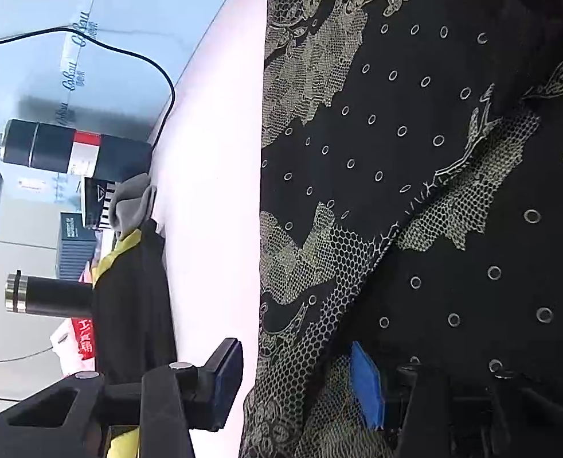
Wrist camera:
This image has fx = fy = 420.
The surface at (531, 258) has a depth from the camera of 107 millimeters.
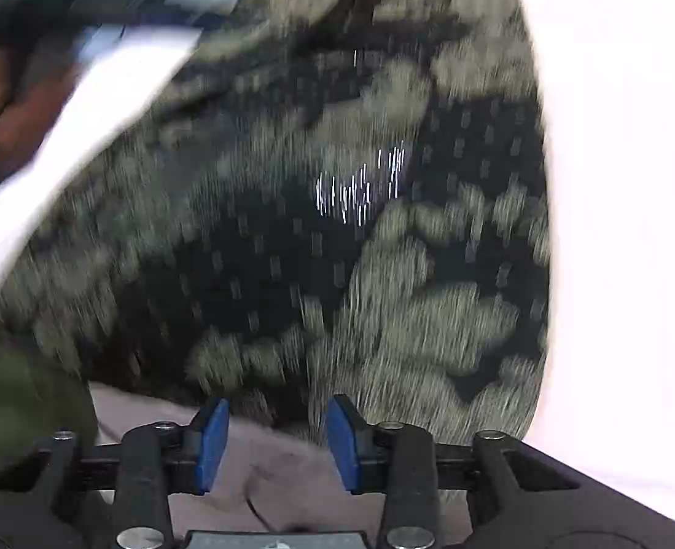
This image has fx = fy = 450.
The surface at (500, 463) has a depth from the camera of 79 millimeters.
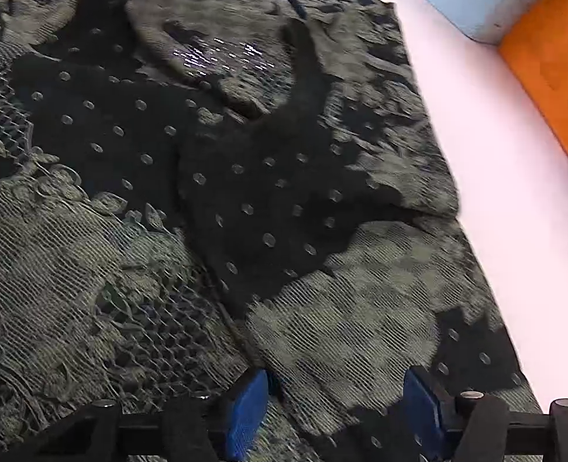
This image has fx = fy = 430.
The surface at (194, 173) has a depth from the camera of 201 millimeters.
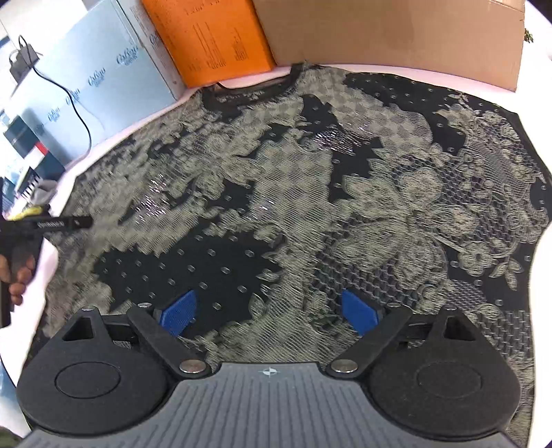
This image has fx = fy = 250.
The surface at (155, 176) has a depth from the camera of 326 millimeters.
